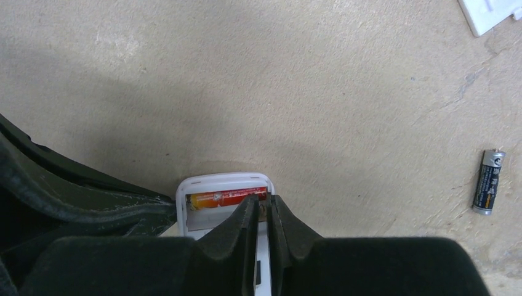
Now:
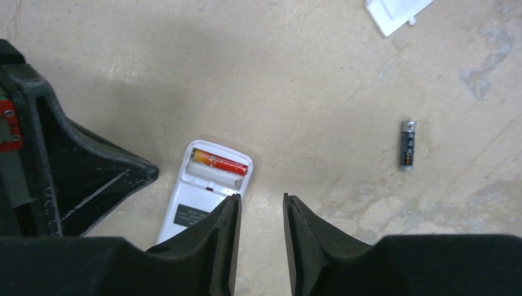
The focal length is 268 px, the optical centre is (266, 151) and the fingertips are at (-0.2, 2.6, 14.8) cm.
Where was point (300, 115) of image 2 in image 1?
[352, 141]
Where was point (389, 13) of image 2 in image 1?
[488, 2]
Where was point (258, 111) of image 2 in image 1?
[296, 135]
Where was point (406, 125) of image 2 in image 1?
[489, 156]
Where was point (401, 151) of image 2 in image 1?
[478, 189]
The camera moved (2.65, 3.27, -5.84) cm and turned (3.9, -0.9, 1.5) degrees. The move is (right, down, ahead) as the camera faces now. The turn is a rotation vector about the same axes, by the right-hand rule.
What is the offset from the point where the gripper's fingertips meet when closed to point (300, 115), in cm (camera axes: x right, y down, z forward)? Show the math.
In image 1: (352, 141)
Lens distortion: small
With the camera's turn undone = (352, 141) rotated by (-3.9, 0.9, -1.5) degrees = (357, 157)
Parallax in x = 357 - 300 = 57 px
Pixels from centre = 357 - 266 = 91 px
Depth = (focal length × move right - pixels from centre × move ahead) / parallax = (268 × 2.65 - 91 × (-5.84)) / 57 = (710.2 - (-531.44)) / 57 = 1241.64 / 57 = 21.8 cm
Right of the camera = (x - centre x) × depth / focal length = (300 - 266) × 21.8 / 268 = 2.8 cm
Down from the camera = (y - centre y) × depth / focal length = (115 - 151) × 21.8 / 268 = -2.9 cm
From the fingertips = (right, down, depth) - fingertips = (2.8, -2.9, 21.8) - (-0.2, 2.6, 14.8) = (3.0, -5.5, 7.0) cm
If I closed now, would that point be between the fingertips? no
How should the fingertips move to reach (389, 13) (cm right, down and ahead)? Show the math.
In image 1: (488, 2)
Lens distortion: small
With the camera's turn undone = (488, 2) rotated by (-3.9, 0.9, -1.5) degrees = (483, 18)
Parallax in x = 483 - 389 = 94 px
Pixels from centre = 483 - 266 = 217 px
Depth = (focal length × move right - pixels from centre × move ahead) / parallax = (268 × 2.65 - 217 × (-5.84)) / 94 = (710.2 - (-1267.28)) / 94 = 1977.48 / 94 = 21.0 cm
Right of the camera ≈ 9.8 cm
Down from the camera ≈ -10.9 cm
From the fingertips = (right, down, depth) - fingertips = (9.8, -10.9, 21.0) - (-0.2, 2.6, 14.8) = (10.0, -13.5, 6.2) cm
If I closed now, would that point be between the fingertips? no
